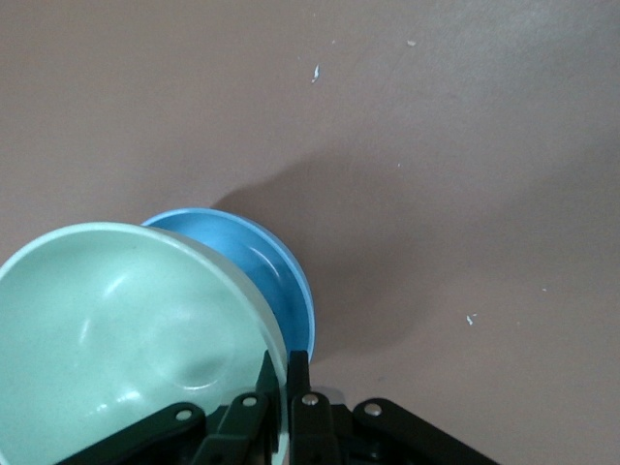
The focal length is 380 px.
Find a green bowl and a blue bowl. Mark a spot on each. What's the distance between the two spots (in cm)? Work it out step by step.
Green bowl: at (128, 320), depth ≈ 19.0 cm
Blue bowl: at (267, 262), depth ≈ 23.6 cm
Difference in the image plane ≈ 7.1 cm
Depth difference = 23.6 - 19.0 = 4.6 cm
Total distance = √(difference in the image plane² + depth difference²) = √(7.1² + 4.6²) = 8.5 cm
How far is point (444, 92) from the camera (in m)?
0.219
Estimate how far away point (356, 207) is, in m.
0.240
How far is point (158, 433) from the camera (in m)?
0.100
